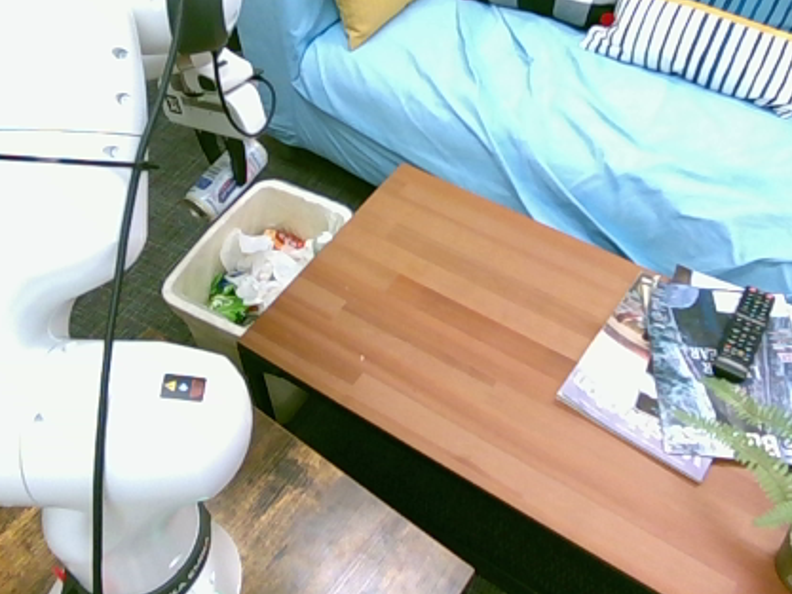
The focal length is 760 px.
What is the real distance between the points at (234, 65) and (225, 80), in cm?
3.6
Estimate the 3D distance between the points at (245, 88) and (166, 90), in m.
0.161
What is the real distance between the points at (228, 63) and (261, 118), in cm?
8.8
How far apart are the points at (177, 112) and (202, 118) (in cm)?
6.0
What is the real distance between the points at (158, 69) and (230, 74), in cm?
11.5
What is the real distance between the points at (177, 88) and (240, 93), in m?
0.096
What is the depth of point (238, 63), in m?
1.066
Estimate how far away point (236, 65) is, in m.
1.062
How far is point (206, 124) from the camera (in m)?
1.131
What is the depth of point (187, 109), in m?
1.142
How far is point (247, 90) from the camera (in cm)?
106.6
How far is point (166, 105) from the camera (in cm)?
117.5
